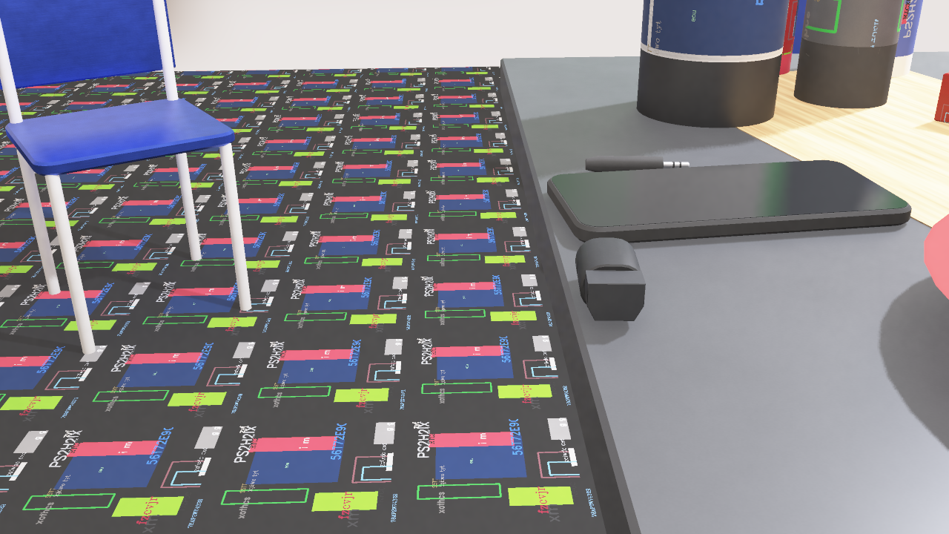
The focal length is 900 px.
The camera's distance to the point at column 221, row 81 comes out to 4.63 metres.
The direct distance between the point at column 205, row 346 and the phone located at column 723, row 201 works out to 1.86 metres.
In this image, the depth of the plug located at column 610, row 279 is roughly 0.32 metres.
The camera's distance to the point at column 173, row 403 is greater than its distance to the phone located at column 723, row 201 by 1.47 metres.
Along the camera's viewing axis, the point at column 792, row 0 is 0.66 metres out.
The distance of the point at column 792, row 0 from the plug located at column 610, row 279 is about 0.44 metres.
The point at column 205, row 346 is at a depth of 2.10 metres.
